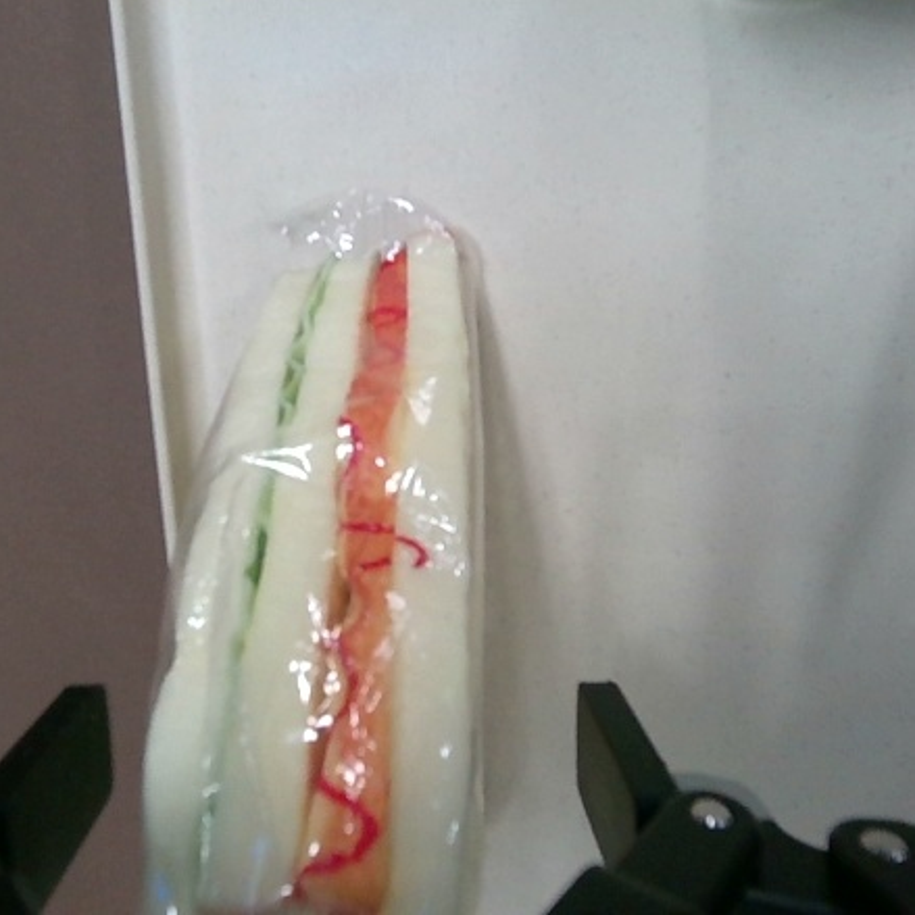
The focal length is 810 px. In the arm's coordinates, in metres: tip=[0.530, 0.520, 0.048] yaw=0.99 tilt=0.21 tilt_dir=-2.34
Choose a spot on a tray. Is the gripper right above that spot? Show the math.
Tray: pixel (755, 207)
Spot straight below the gripper: (350, 691)
Offset right in the image ≈ 0.082 m
Offset up in the image ≈ 0.097 m
Image right, in the arm's axes = (cos(yaw), sin(yaw)) = (cos(0.99), sin(0.99)) = (0.549, 0.836)
Image up, in the arm's axes = (-sin(yaw), cos(yaw)) = (-0.836, 0.549)
Move = offset right × image right + offset up × image up = 0.082 × (0.549, 0.836) + 0.097 × (-0.836, 0.549) = (-0.036, 0.122) m
Goal = tip + move = (0.530, 0.520) + (-0.036, 0.122) = (0.494, 0.642) m
Length of the move = √((-0.036)² + 0.122²) = 0.127 m
Lined up (within 0.02 m)? 0.127 ≥ 0.02, so no
